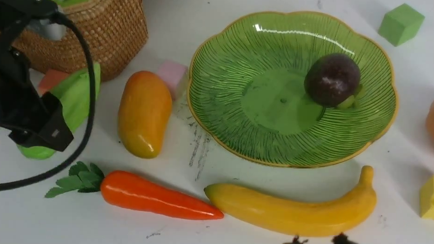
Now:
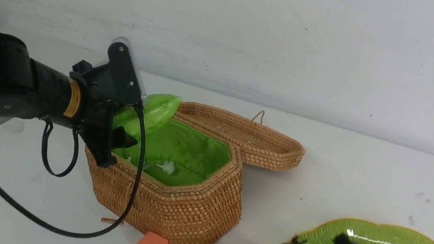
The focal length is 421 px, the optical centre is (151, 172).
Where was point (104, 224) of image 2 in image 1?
out of view
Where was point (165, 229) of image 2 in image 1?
[65, 63]
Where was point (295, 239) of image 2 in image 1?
[204, 46]
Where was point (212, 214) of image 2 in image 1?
[113, 34]
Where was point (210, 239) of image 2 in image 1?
[118, 65]
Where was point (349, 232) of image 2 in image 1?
[258, 27]
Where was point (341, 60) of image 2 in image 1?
out of view
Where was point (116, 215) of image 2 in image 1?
hidden
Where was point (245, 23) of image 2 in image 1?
out of view
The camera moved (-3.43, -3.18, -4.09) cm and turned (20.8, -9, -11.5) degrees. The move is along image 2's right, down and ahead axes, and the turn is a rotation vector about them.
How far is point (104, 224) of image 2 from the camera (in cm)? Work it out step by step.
Same point in image 1: out of view, so can't triangulate
Depth by eye ≈ 73.2 cm
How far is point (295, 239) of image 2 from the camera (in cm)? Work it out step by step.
Same point in image 1: (204, 46)
Lens distortion: small
Without the rotation = (204, 46) rotated by (-20.8, 9, 11.5) degrees = (279, 220)
Parallax in y = 220 - 239 = -19 px
Pixels from centre = 220 - 172 = 48 px
Depth = (focal length × move down - pixels from centre × move ahead) / parallax = (421 × (-3.18) - 48 × (-4.09)) / (-19) = (-1338.78 - (-196.32)) / (-19) = -1142.46 / (-19) = 60.1 cm
